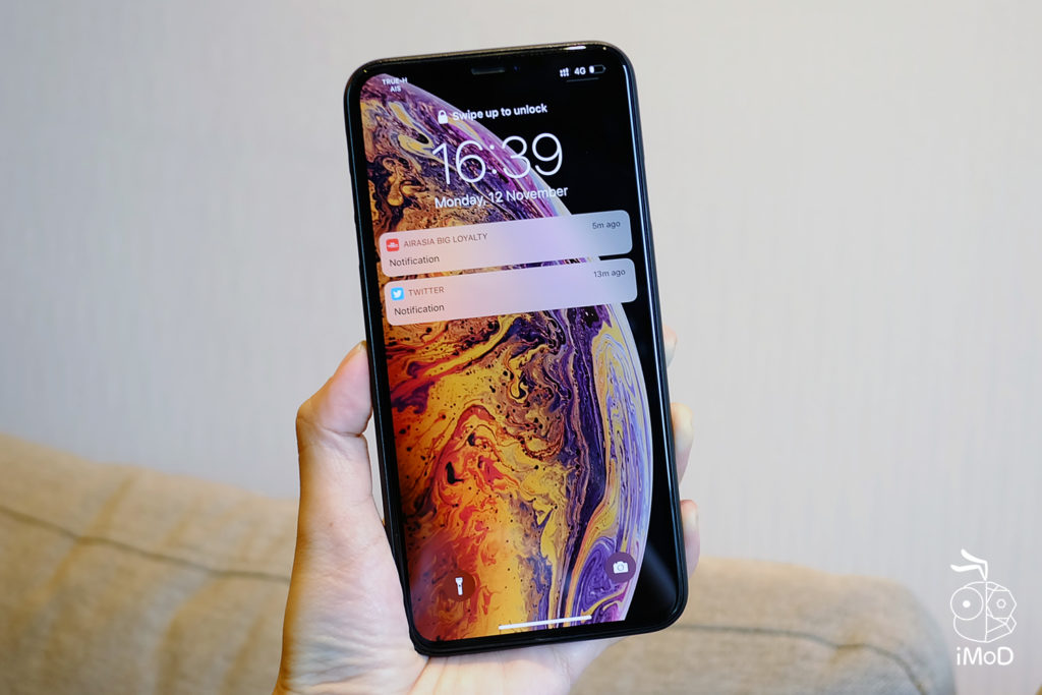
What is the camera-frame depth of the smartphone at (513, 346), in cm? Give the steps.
Edges: (487, 49), (544, 643)
Physical size parallel to the image plane ~ 15.8 cm
Size in pixels = sqrt((544 - 487)**2 + (643 - 49)**2) = 597 px
Focal length ~ 780 px
Distance from the camera = focal length * physical size / size in pixels = 780 * 15.8 / 597 = 20.6 cm
